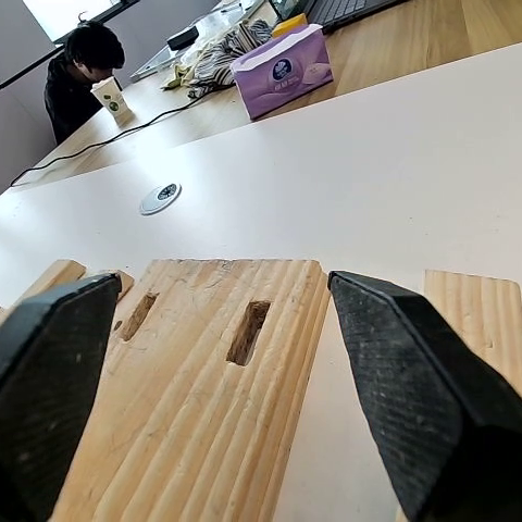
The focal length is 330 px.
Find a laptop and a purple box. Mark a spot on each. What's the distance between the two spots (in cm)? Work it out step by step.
Laptop: pixel (333, 15), depth ~ 57.1 cm
Purple box: pixel (289, 65), depth ~ 42.3 cm
Gap in the image plane ~ 20.8 cm
Depth gap = 57.1 - 42.3 = 14.8 cm
Total distance = sqrt(gap in the image plane**2 + depth gap**2) = sqrt(20.8**2 + 14.8**2) = 25.5 cm
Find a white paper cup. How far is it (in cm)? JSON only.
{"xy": [106, 91], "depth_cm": 91.3}
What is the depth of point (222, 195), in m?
0.330
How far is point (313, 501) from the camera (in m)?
0.131
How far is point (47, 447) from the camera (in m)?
0.066
